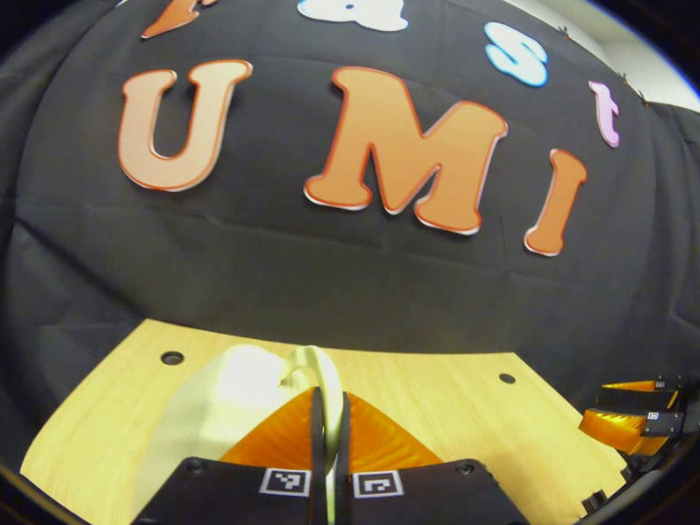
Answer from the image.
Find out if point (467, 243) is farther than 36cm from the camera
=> Yes
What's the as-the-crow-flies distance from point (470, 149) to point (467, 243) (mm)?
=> 235mm
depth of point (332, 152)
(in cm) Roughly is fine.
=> 46cm
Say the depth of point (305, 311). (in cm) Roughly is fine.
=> 62cm
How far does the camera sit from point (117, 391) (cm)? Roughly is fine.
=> 32cm
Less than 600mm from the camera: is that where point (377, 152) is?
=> Yes
